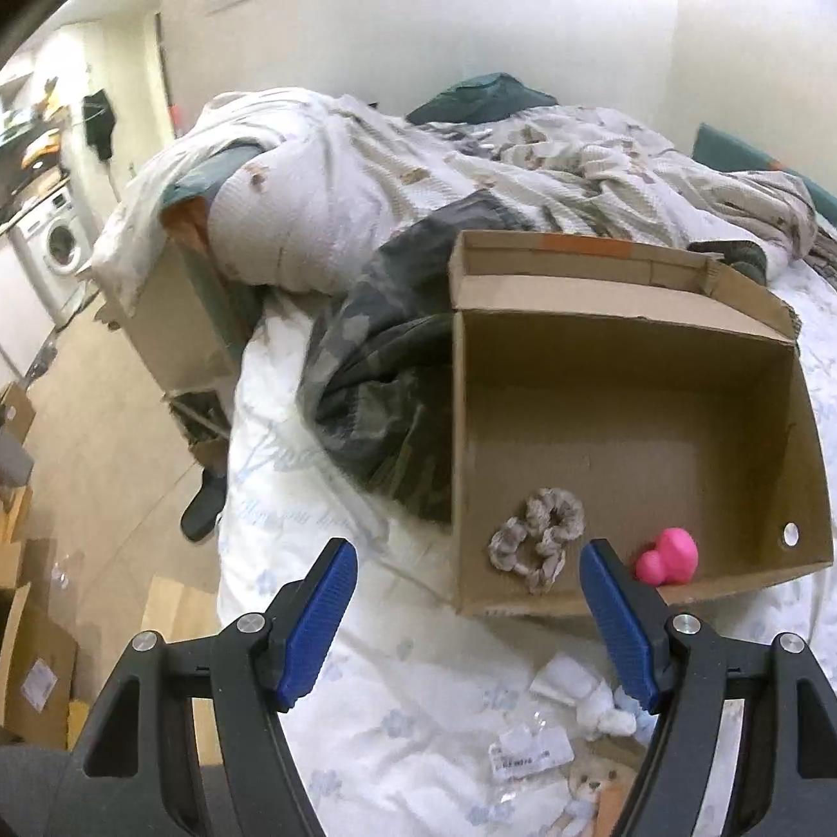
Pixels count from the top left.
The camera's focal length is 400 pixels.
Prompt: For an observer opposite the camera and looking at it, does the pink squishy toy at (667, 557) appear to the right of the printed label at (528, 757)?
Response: no

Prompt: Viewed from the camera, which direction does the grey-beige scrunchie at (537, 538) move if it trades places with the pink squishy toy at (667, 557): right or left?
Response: right

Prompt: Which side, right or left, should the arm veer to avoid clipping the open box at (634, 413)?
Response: left

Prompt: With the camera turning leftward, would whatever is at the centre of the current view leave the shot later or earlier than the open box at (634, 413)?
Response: later

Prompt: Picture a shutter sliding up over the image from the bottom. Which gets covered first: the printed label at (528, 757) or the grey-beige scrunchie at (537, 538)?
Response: the printed label

